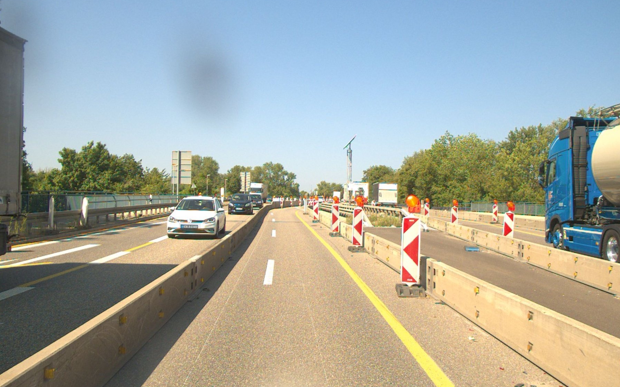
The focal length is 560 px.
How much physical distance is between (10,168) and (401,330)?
6.96 m

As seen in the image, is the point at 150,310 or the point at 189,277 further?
the point at 189,277

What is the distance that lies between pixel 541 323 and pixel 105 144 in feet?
189

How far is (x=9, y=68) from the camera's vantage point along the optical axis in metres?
9.15

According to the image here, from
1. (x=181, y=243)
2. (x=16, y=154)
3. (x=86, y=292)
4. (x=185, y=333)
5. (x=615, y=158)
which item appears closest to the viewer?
(x=185, y=333)

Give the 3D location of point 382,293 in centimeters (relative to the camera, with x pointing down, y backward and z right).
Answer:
(151, -882, 114)

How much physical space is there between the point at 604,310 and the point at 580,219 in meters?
8.34

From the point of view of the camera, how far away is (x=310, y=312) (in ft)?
23.9

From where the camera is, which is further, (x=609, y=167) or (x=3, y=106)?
(x=609, y=167)

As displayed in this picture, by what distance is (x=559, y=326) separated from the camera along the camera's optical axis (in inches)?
192

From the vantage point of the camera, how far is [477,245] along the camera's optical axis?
17.6 metres

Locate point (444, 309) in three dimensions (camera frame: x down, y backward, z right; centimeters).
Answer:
(152, -774, 186)

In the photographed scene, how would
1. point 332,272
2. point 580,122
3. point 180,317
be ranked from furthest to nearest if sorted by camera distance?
point 580,122, point 332,272, point 180,317

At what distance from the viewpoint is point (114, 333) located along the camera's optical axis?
15.0ft

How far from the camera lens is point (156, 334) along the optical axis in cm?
601

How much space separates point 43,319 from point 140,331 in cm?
217

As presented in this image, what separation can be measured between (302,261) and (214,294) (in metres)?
4.80

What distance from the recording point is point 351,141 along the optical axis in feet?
164

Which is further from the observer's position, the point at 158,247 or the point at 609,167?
the point at 158,247

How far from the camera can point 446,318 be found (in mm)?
7090

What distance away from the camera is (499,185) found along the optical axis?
65.5m

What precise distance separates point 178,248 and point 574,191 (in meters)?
11.4

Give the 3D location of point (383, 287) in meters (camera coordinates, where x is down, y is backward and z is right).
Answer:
(1.52, -9.47, 1.24)
